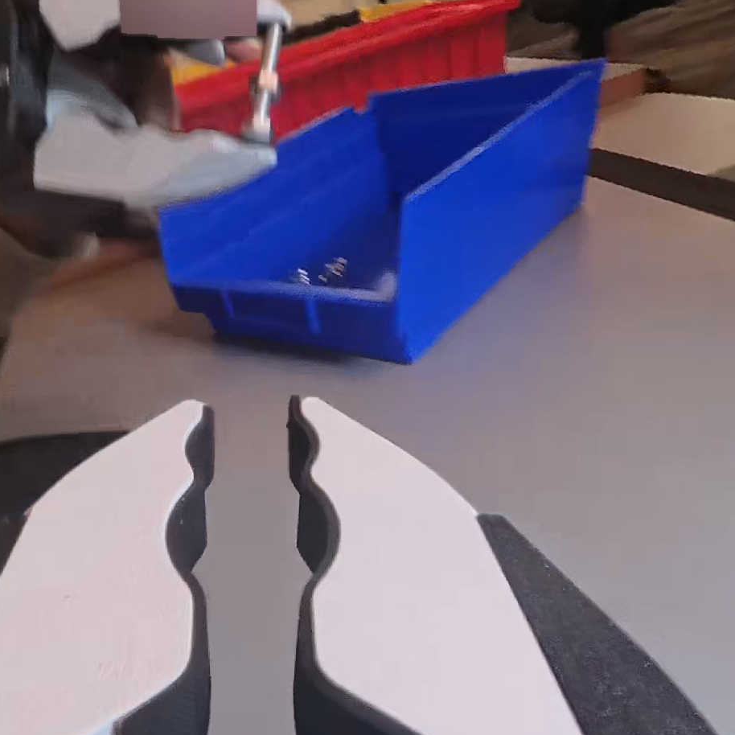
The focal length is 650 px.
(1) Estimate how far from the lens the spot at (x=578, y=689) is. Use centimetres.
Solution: 7.1 cm.
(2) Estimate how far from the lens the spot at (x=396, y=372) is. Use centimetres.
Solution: 41.3 cm.
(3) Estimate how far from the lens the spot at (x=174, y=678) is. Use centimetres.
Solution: 6.4 cm.
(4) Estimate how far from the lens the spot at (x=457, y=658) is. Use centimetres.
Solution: 7.3 cm.
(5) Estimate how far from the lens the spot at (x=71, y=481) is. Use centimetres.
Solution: 9.4 cm.
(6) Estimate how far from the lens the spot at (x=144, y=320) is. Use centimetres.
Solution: 56.8 cm.
